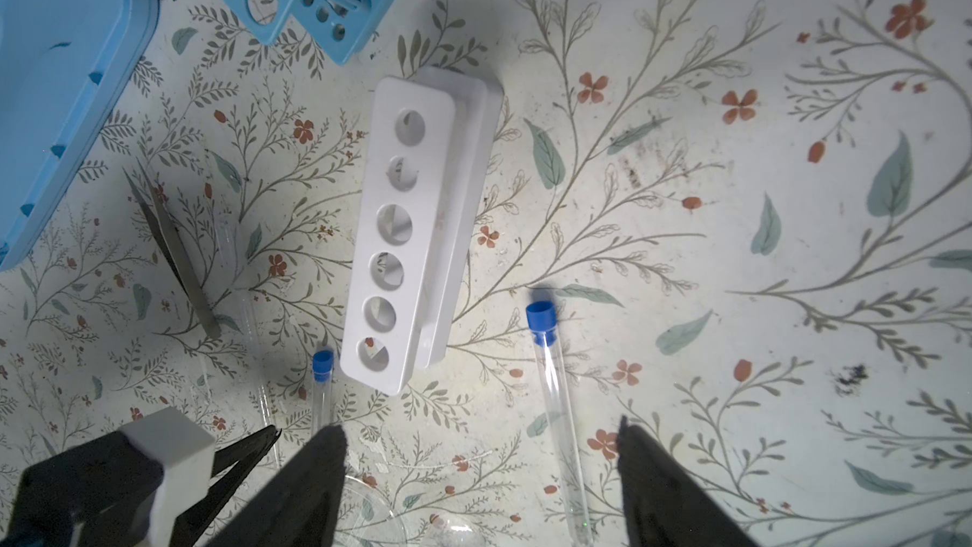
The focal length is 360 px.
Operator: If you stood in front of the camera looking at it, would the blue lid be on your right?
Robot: Yes.
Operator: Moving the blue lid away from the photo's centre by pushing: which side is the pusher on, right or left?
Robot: Right.
